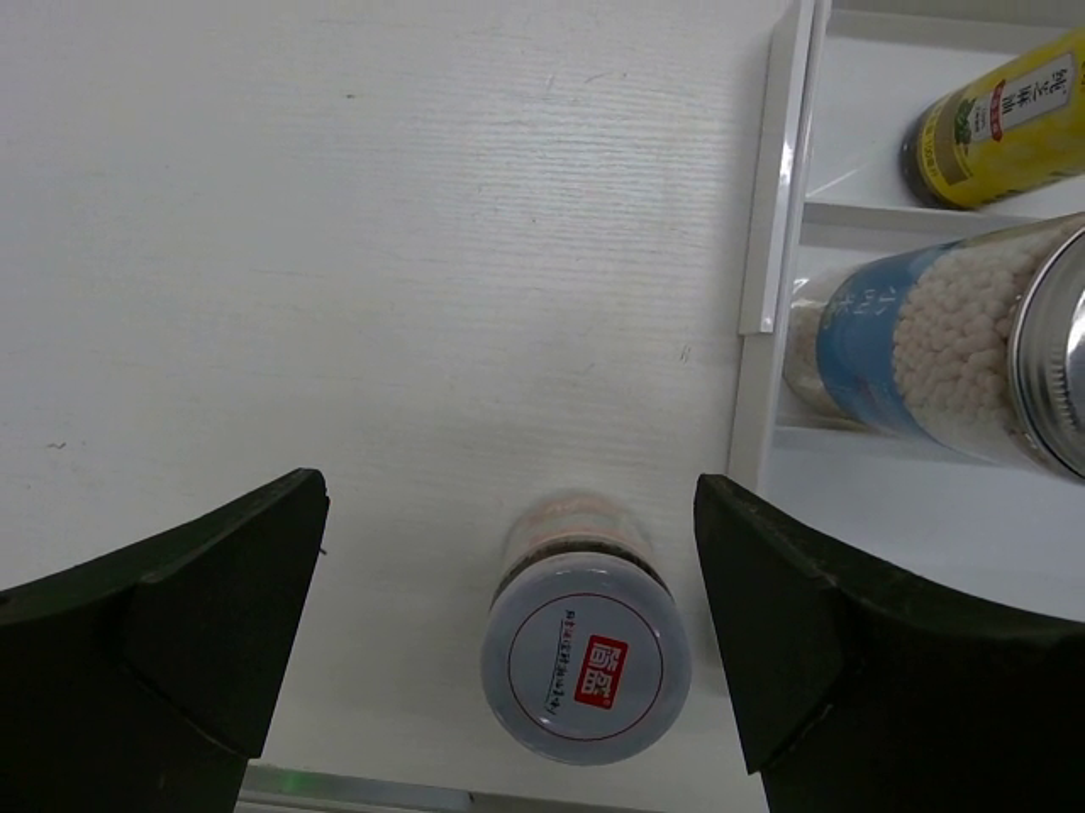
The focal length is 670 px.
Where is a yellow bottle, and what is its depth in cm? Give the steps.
Position in the image: (1004, 136)
Opposite edges: (981, 78), (1036, 187)
Size in pixels = √((1036 - 981)² + (187 - 78)²) = 122 px
True size ≈ 3.9 cm
Depth = focal length · true size / size in pixels = 670 · 3.9 / 122 = 21.4 cm
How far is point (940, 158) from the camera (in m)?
0.230
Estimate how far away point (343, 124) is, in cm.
27.0
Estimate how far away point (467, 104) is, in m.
0.268
